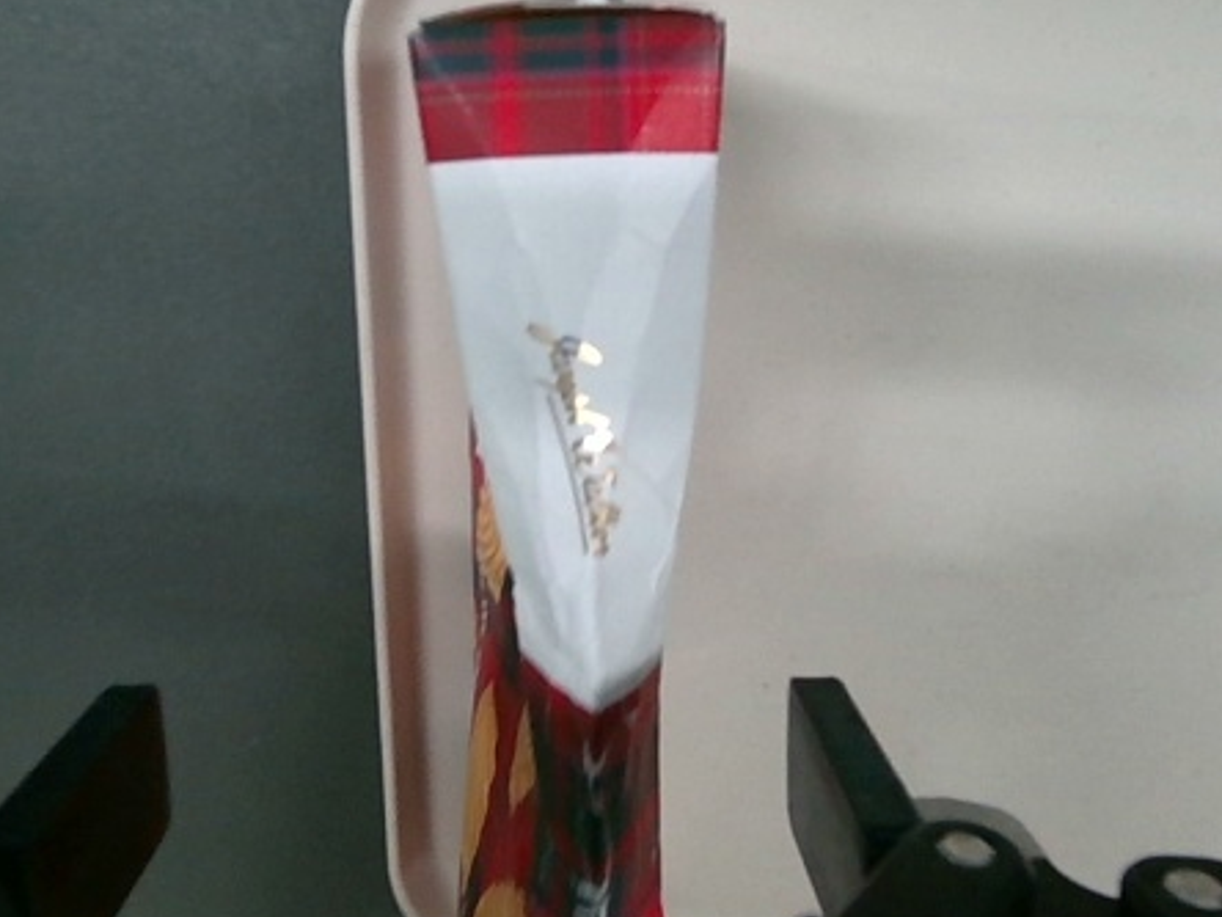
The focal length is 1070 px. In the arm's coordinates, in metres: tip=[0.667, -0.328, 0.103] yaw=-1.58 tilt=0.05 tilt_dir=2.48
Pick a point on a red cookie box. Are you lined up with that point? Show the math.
Red cookie box: pixel (571, 505)
Where the gripper would land: (473, 660)
Error right in the image: about 0.016 m
Error up in the image: about 0.039 m
Image right, in the arm's axes = (cos(yaw), sin(yaw)) = (cos(-1.58), sin(-1.58)) = (-0.009, -1.000)
Image up, in the arm's axes = (-sin(yaw), cos(yaw)) = (1.000, -0.009)
Move = error right * image right + error up * image up = 0.016 * (-0.009, -1.000) + 0.039 * (1.000, -0.009) = (0.039, -0.016) m
Goal = tip + move = (0.667, -0.328) + (0.039, -0.016) = (0.706, -0.344) m
Length of the move = sqrt(0.039^2 + (-0.016)^2) = 0.042 m
Lined up (within 0.02 m)? 0.042 >= 0.02, so no
